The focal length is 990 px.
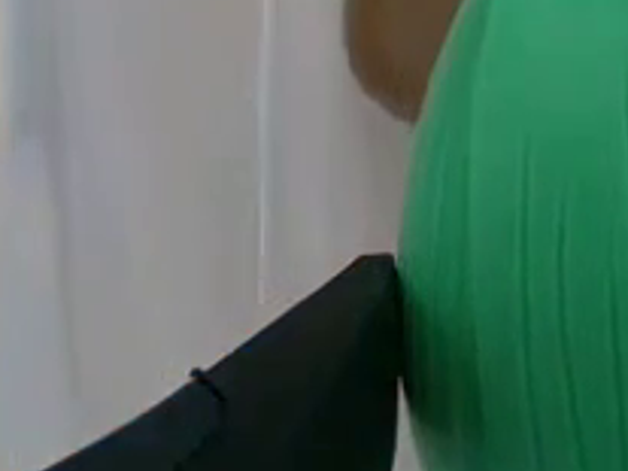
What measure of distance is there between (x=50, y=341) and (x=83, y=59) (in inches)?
2.78

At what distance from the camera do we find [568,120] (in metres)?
0.085

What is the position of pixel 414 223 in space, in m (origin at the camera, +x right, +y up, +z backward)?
(0.010, 0.001, -0.097)

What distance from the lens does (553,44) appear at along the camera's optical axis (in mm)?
86

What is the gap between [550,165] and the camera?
0.085 m

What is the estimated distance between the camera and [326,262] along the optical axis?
0.239 metres

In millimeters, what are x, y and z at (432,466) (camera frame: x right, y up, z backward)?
(12, -23, -101)

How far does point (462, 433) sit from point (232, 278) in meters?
0.157

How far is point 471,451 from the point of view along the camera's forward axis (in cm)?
9.4

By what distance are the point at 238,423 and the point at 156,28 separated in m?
0.197

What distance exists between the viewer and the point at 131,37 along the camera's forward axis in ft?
0.837

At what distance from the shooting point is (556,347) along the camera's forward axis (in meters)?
0.087

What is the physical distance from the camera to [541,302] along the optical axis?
0.284 ft

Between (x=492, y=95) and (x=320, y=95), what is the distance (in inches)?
6.02

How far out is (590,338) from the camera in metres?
0.086

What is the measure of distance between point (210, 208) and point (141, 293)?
2.7cm

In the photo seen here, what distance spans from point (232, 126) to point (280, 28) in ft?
0.087

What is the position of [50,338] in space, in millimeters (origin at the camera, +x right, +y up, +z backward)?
(-63, -24, -263)
